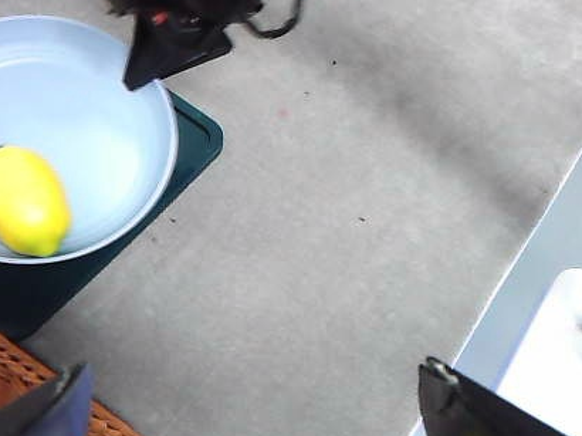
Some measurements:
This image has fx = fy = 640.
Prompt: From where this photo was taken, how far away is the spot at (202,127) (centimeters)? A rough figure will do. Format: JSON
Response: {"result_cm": 60}

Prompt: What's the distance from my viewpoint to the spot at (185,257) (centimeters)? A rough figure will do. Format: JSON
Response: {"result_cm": 53}

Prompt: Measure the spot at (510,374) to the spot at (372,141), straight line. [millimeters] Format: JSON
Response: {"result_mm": 247}

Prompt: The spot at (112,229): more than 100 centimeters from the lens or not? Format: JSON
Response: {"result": false}

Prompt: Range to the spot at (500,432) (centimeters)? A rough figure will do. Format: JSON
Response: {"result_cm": 8}

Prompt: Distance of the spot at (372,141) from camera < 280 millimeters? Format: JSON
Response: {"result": false}

